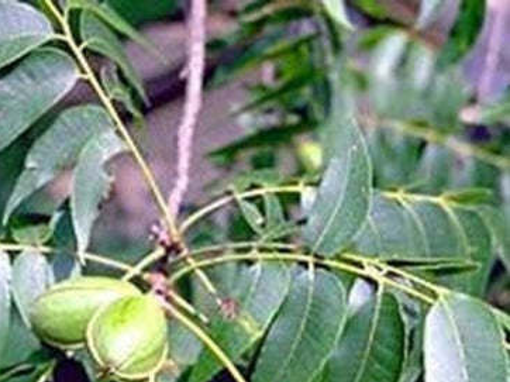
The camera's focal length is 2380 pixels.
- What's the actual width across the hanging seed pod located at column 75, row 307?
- 27 millimeters.
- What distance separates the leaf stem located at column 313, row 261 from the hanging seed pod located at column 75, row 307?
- 108 millimeters.
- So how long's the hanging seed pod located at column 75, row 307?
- 47 millimeters.
